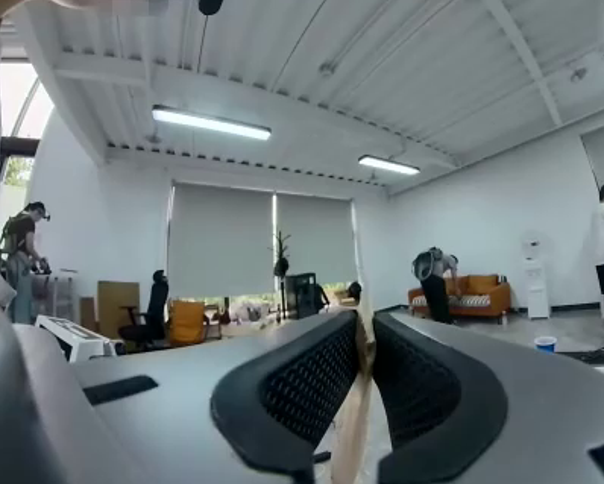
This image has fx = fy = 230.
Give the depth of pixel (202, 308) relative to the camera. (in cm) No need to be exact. Approximately 287 cm
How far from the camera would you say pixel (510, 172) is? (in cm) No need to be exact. Approximately 252 cm
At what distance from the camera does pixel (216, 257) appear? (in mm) Approximately 3814 mm
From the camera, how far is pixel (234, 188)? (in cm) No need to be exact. Approximately 398 cm
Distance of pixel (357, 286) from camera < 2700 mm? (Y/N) N
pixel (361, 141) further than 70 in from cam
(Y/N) Y
